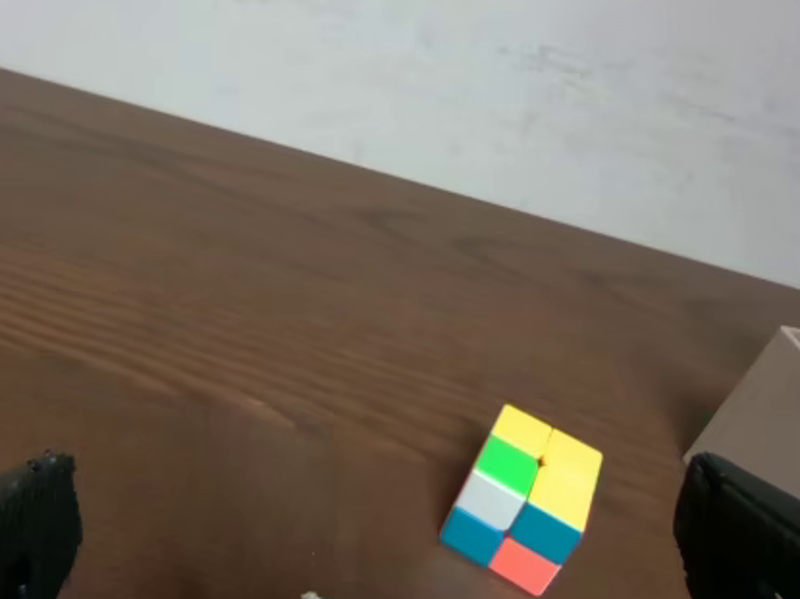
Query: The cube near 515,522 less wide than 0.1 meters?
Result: Yep
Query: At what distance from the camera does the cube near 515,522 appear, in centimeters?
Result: It's about 26.0 centimeters away.
